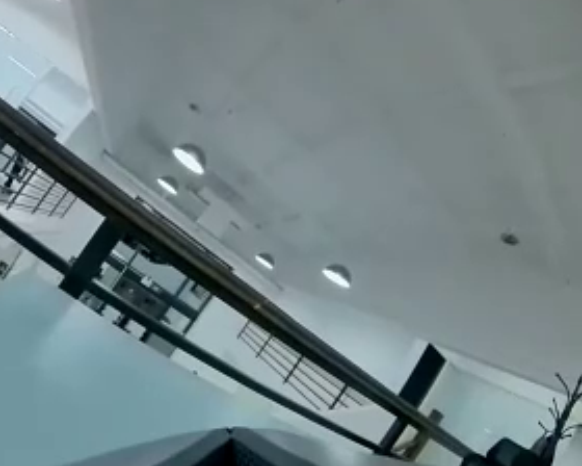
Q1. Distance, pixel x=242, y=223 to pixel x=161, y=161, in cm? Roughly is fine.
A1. 219 cm

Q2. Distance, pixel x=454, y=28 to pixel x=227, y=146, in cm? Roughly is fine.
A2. 346 cm

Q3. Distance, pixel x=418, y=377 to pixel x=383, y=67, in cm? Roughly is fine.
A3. 473 cm

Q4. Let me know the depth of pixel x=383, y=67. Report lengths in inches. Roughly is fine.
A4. 112 in

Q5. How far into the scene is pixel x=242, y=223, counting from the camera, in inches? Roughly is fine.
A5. 271 in

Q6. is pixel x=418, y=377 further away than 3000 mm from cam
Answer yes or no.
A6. yes

